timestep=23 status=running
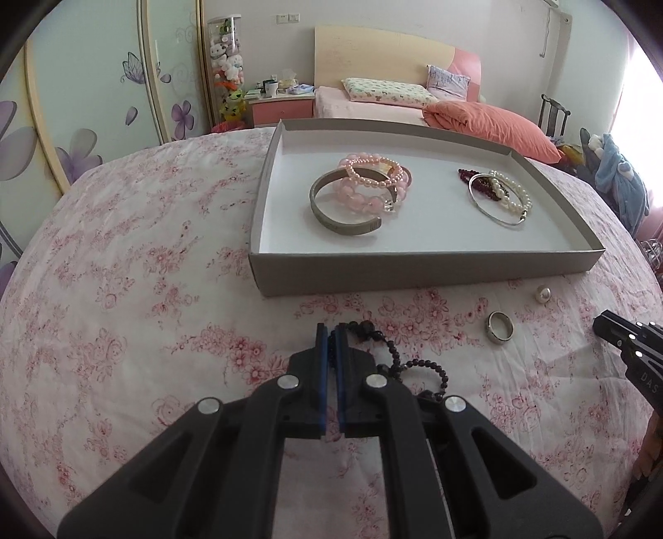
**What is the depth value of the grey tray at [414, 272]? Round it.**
approx. 13 cm

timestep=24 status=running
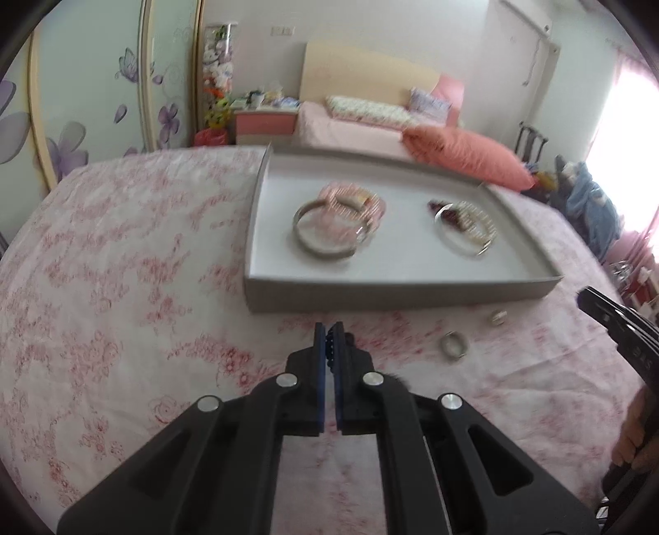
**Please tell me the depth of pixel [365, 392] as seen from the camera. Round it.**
approx. 7 cm

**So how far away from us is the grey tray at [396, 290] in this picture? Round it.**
approx. 15 cm

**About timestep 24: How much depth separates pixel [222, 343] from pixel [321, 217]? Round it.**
approx. 8 cm

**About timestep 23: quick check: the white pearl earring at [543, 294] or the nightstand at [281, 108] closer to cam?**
the white pearl earring

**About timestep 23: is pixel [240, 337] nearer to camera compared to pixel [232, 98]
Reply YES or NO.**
YES

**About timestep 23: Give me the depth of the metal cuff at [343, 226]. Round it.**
approx. 17 cm

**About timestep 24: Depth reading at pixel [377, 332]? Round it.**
approx. 16 cm

